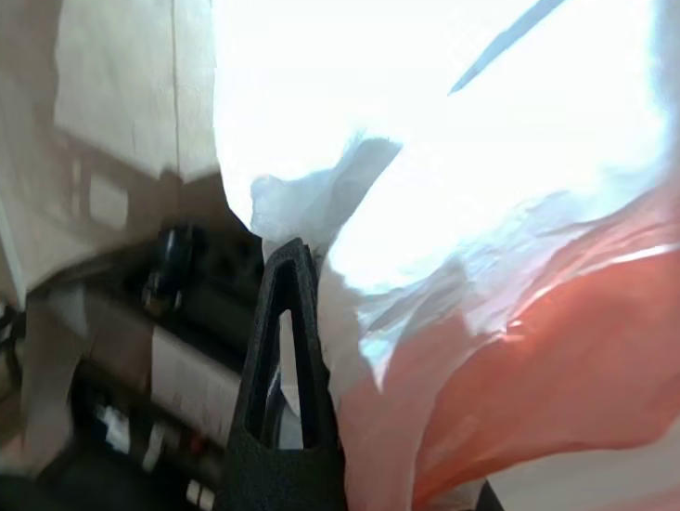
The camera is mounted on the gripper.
Operator: What is the direct line distance between point column 90, row 104 and point column 44, row 98?
Options: 3.7 cm | 7.4 cm | 1.8 cm | 14.7 cm
Robot: 7.4 cm
Operator: Depth estimate for point column 78, row 185, please.
Options: 73.7 cm | 380.6 cm | 127.3 cm | 220.1 cm
Robot: 73.7 cm
Operator: Find which of point column 195, row 494 and point column 176, row 111 lies farther from the camera.
Options: point column 176, row 111 | point column 195, row 494
Robot: point column 176, row 111
Operator: is point column 90, row 104 closer than 100 cm to the camera
Options: No | Yes
Robot: Yes
Operator: Find out if point column 44, row 98 is farther than 40 cm from the camera
Options: Yes | No
Robot: Yes
Operator: So is point column 201, row 100 further from the camera than 30 cm, would you say?
Options: Yes | No
Robot: Yes
